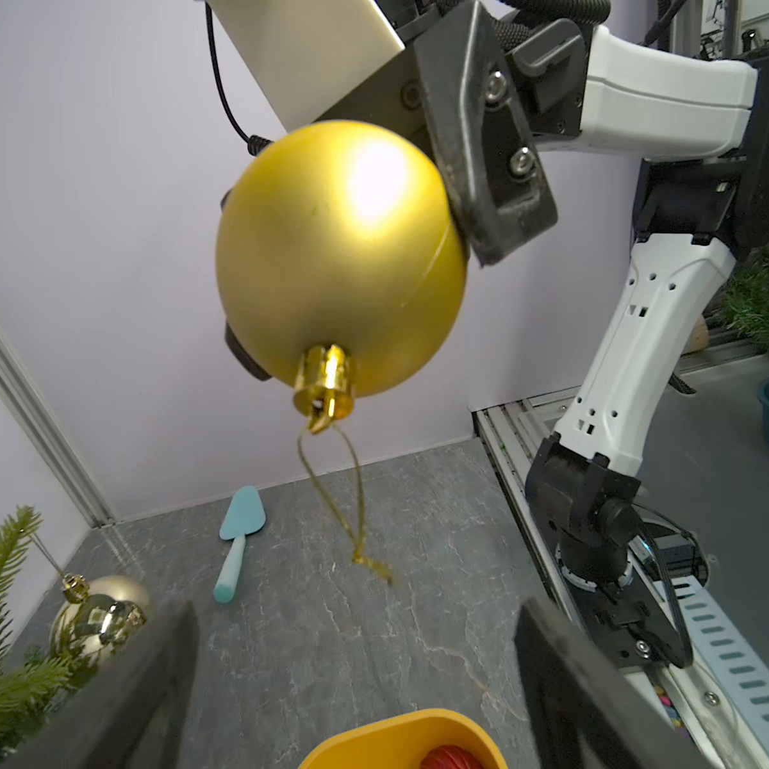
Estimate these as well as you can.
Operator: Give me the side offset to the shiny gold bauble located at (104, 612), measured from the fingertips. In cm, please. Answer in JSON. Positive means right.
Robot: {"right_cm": -14.5}
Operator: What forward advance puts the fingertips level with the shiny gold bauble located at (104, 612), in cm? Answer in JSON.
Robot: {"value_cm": 10.9}
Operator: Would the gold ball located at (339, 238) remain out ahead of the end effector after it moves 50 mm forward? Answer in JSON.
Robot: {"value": false}
